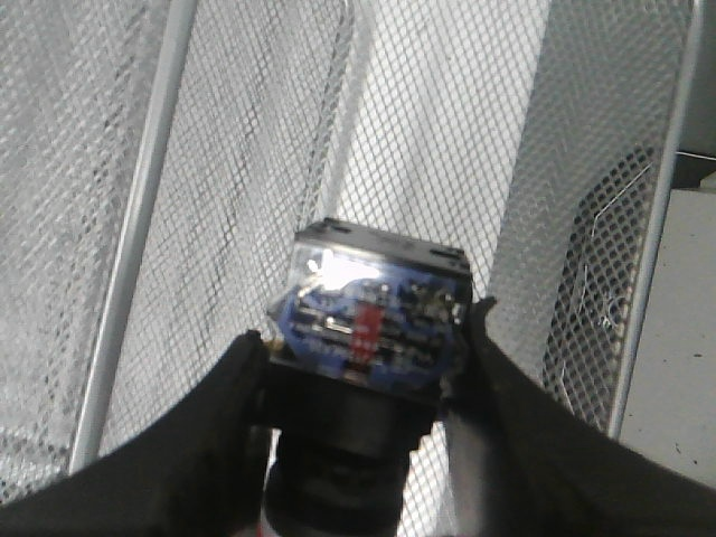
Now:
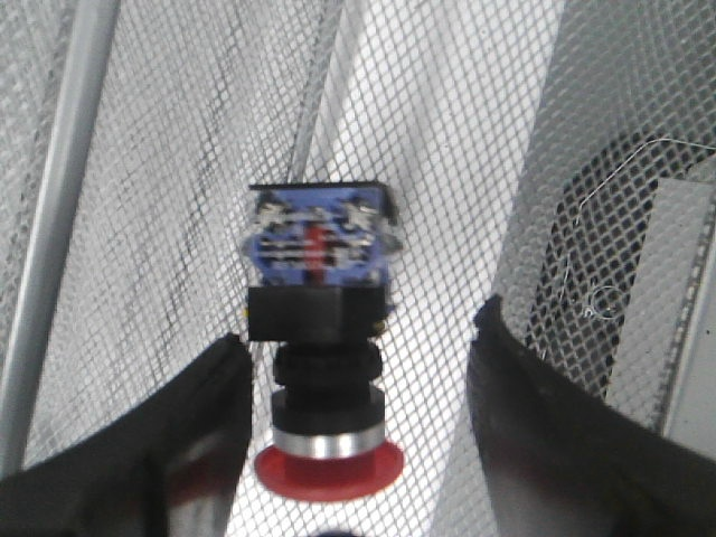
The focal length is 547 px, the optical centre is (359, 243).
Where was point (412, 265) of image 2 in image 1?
hidden
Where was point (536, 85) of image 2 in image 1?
[521, 97]
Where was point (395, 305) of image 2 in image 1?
hidden
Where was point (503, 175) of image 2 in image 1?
[494, 174]
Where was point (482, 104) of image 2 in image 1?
[475, 114]
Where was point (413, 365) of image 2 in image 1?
hidden
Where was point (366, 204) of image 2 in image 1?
moved
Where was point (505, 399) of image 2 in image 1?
on the gripper
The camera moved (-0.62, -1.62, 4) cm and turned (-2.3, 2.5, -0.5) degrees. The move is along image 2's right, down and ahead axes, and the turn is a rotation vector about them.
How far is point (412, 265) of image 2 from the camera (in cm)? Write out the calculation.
Match in image 1: hidden, so can't triangulate
Depth by eye ≈ 24.7 cm
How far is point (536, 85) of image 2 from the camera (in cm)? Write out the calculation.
Match in image 1: (521, 97)
Lens distortion: small
With the camera's turn undone = (521, 97) rotated by (2.3, -2.5, 0.5) degrees = (498, 76)
Shift in x = 498 - 536 = -38 px
Pixels from centre = 498 - 359 = 139 px
Depth = (focal length × move right - pixels from centre × move ahead) / shift = (547 × (-0.62) - 139 × 4) / (-38) = (-339.14 - 556) / (-38) = -895.14 / (-38) = 23.6 cm
